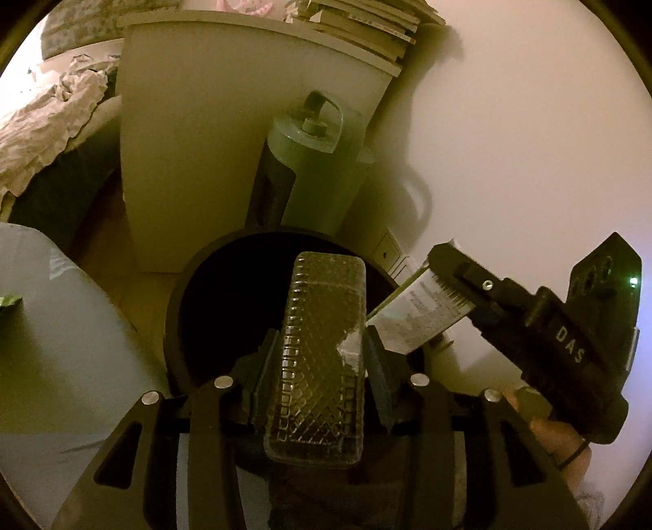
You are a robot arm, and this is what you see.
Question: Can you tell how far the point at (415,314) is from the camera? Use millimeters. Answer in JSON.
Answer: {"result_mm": 156}

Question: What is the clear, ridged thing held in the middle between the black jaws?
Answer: It's a clear plastic container with a textured, grid-like surface.

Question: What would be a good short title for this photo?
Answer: Plastic Packaging Held Over a Bin.

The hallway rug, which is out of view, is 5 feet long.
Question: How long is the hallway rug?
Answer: The hallway rug is 5 feet long.

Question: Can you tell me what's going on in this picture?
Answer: A black gripper holds a clear textured plastic container over a dark round bin in a bedroom corner, with a second device marked DAS holding something with a printed label nearby.

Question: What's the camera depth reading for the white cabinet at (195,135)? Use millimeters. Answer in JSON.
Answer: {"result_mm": 420}

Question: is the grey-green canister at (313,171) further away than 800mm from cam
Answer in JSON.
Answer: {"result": false}

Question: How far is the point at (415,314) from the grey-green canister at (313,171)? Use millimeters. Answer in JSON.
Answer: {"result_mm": 273}

